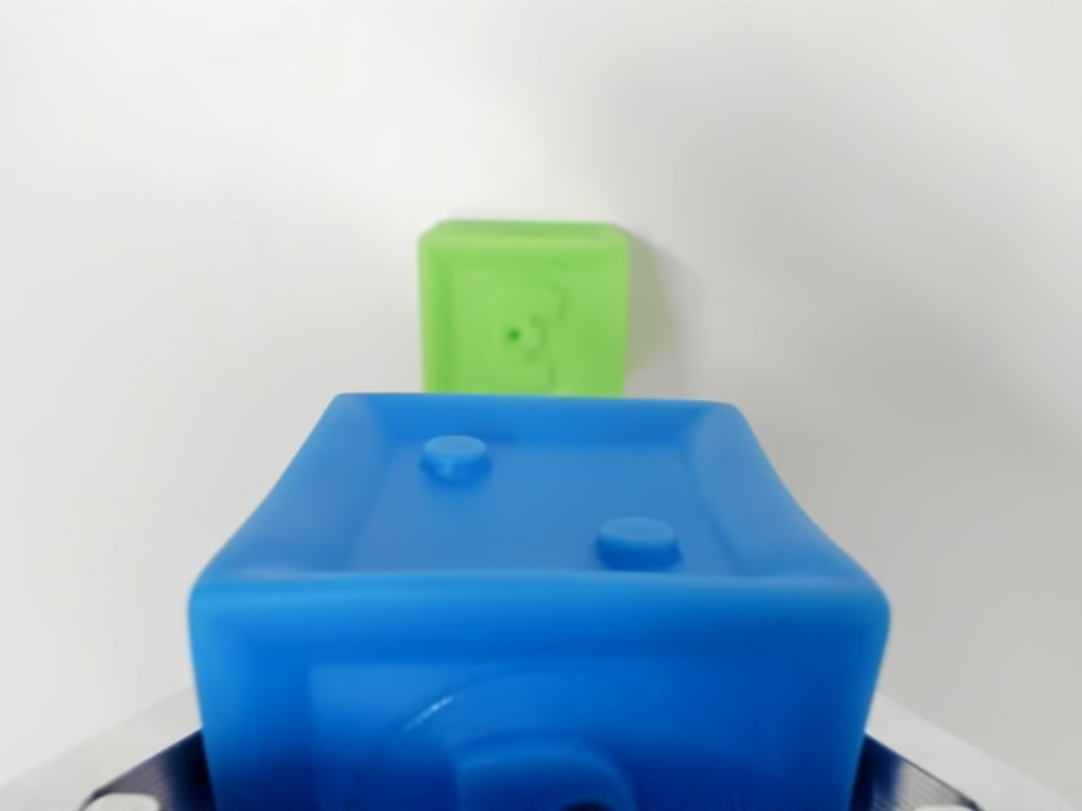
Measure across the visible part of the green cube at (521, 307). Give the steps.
Real size: about 5.4 cm
Edges: (422, 306), (626, 310)
Apparent size = sqrt((626 - 422)^2 + (310 - 306)^2) = 204 px
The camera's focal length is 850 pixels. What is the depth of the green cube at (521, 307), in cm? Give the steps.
Depth = focal length * real size / apparent size = 850 * 5.4 / 204 = 22.5 cm
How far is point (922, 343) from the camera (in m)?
0.28
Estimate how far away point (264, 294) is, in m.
0.27
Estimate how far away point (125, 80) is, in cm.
25.4
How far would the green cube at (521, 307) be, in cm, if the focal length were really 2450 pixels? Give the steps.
Depth = focal length * real size / apparent size = 2450 * 5.4 / 204 = 64.9 cm
